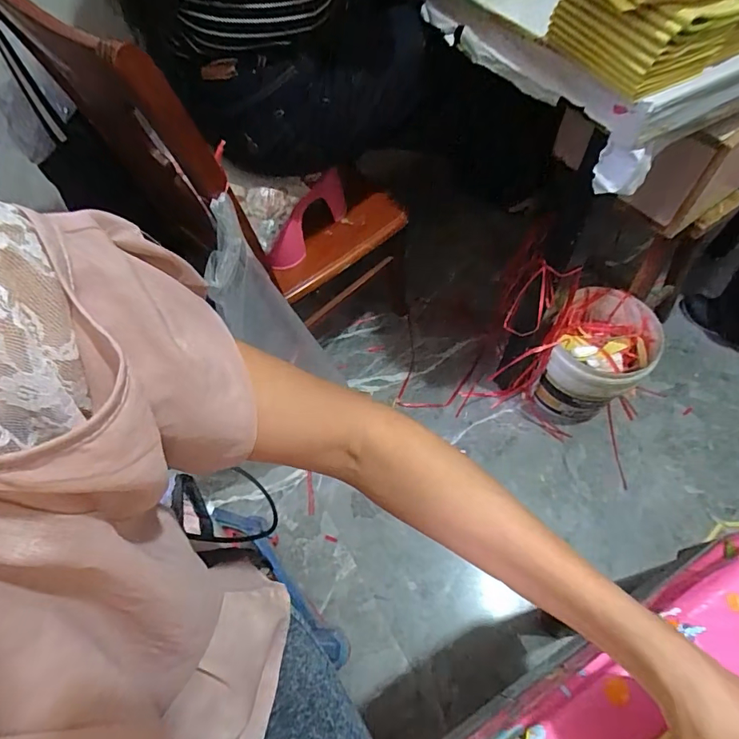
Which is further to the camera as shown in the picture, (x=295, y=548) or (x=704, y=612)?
(x=295, y=548)

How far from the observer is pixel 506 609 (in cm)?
102.5

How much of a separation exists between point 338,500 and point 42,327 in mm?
1030

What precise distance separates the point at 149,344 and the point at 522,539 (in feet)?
0.767

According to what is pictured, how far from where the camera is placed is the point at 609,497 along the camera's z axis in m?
1.136

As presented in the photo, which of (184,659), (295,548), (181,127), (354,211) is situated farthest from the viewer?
(295,548)

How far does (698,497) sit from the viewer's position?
1.119 metres

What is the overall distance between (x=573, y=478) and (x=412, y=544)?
17.13 inches

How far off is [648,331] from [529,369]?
0.274 m

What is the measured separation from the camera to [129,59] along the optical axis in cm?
52.5

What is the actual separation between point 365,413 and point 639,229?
1401 millimetres

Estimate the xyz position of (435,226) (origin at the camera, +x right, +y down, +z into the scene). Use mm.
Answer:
(196, -424, 1387)

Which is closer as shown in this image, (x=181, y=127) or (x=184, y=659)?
(x=184, y=659)

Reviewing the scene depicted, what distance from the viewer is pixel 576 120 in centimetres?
88.4

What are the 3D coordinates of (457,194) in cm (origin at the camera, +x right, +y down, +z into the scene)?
(23.6, -47.1, 126.0)

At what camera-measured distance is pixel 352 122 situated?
1024mm

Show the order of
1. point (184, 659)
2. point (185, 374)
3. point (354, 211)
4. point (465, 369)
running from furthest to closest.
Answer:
1. point (465, 369)
2. point (354, 211)
3. point (184, 659)
4. point (185, 374)

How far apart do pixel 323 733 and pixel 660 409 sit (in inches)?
44.62

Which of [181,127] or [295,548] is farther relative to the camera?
[295,548]

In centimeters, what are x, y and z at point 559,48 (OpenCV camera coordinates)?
(24.9, -42.2, 61.4)

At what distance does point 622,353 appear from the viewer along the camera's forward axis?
1.091 m

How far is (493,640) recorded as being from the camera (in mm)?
1007

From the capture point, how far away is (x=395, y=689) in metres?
1.000
